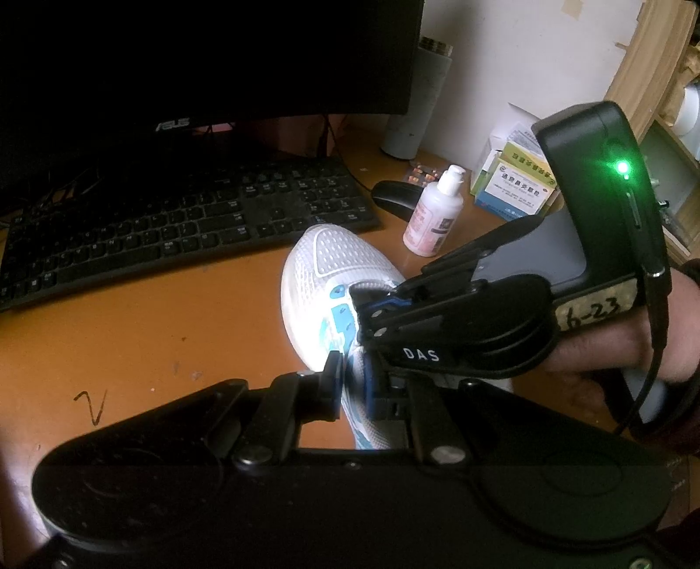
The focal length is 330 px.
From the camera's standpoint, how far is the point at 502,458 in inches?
2.20

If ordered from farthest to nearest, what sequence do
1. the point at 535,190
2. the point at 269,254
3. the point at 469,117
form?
the point at 469,117 → the point at 535,190 → the point at 269,254

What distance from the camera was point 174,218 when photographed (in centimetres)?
28.1

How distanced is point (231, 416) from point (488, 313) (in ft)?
0.34

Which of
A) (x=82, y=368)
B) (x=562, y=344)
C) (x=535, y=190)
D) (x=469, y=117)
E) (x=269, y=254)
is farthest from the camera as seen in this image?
(x=469, y=117)

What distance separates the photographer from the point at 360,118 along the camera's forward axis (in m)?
0.56

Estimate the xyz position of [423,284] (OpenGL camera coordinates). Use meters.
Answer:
(0.044, 0.000, -0.197)

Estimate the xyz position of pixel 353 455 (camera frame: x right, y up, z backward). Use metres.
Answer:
(0.000, -0.037, -0.064)

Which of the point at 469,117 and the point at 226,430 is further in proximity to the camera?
the point at 469,117

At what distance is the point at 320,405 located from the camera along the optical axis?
10.0cm

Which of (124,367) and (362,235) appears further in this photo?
(362,235)

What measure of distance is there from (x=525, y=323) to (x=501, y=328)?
0.034 ft

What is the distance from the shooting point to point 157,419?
0.07 meters

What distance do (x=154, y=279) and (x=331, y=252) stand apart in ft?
0.55

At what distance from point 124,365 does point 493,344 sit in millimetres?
252

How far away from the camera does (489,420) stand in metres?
0.07

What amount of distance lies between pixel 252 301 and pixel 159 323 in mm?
84

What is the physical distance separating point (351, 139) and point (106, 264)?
430mm

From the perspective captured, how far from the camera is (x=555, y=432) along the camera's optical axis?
5.9 centimetres

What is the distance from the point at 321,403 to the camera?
100 millimetres

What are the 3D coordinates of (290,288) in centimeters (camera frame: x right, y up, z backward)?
(-4.6, -0.3, -24.6)

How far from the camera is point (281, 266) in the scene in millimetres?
307

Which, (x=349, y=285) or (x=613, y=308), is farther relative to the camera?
(x=349, y=285)
